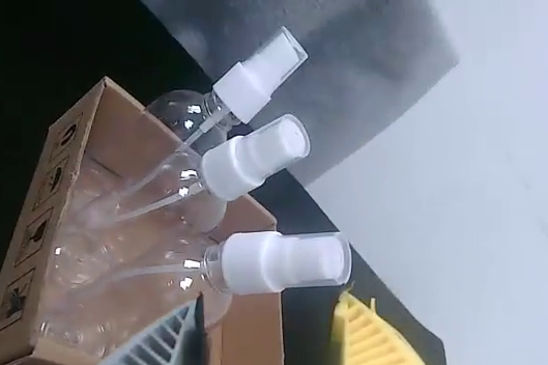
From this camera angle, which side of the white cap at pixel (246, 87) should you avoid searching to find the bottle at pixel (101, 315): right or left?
right
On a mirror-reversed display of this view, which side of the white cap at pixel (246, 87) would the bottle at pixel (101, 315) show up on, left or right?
right
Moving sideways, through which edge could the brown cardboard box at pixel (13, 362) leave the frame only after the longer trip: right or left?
right
